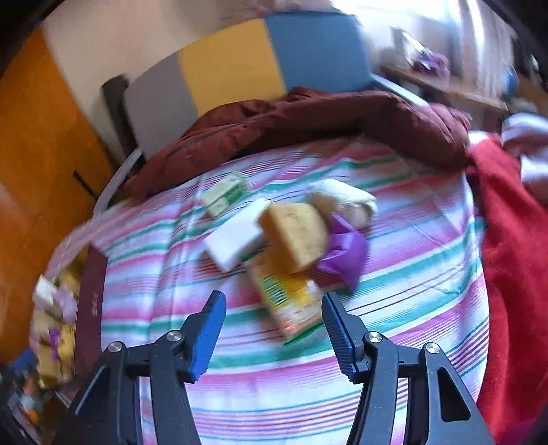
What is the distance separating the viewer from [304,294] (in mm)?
184

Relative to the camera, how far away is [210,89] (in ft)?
2.195

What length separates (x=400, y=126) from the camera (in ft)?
0.772

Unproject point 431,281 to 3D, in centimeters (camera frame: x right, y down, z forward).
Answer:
(16.3, 4.3, 16.9)

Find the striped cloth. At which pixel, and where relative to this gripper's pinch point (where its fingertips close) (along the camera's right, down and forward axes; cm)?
(411, 291), offset (13.6, 1.4, 4.2)

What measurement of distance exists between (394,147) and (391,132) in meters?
0.031

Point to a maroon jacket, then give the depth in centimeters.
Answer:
(308,119), 31.1 centimeters

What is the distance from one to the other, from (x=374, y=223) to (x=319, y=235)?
0.081 metres

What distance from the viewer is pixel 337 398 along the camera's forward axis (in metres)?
0.134

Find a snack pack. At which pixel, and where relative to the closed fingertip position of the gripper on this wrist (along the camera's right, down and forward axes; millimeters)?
(291, 305), offset (15, 21, 51)

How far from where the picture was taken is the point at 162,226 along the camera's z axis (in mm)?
333

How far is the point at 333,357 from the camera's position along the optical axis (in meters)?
0.158

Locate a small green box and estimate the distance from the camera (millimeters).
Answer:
(224, 195), 286 millimeters

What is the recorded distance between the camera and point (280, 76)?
2.070ft

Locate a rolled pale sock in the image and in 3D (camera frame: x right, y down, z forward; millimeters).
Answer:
(346, 202), at (75, -39, 205)

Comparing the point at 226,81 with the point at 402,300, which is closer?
the point at 402,300

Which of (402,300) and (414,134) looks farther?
(414,134)

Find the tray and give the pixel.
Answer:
[90,308]

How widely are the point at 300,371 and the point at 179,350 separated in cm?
12.9

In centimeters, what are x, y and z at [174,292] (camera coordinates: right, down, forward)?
(-12.4, 6.6, 23.7)

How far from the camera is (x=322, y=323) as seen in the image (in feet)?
0.575

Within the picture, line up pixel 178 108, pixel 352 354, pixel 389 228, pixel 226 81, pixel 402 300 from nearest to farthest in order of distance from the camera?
pixel 352 354
pixel 402 300
pixel 389 228
pixel 226 81
pixel 178 108

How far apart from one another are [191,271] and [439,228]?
0.314 meters
